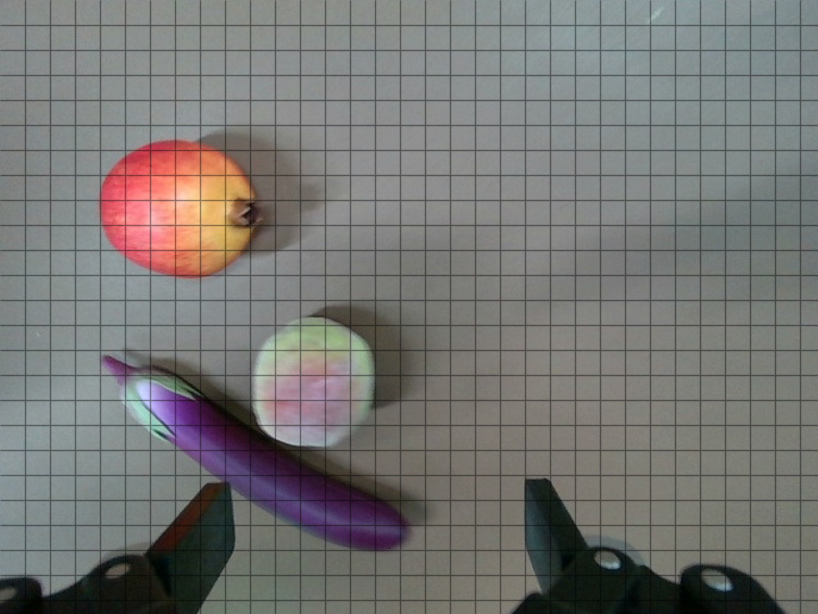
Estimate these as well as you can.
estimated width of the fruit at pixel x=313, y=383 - 2.9 inches.
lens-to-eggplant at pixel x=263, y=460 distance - 13.1 inches.
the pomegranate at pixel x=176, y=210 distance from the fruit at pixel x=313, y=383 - 4.5 inches.
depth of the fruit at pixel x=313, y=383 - 10.9 inches.
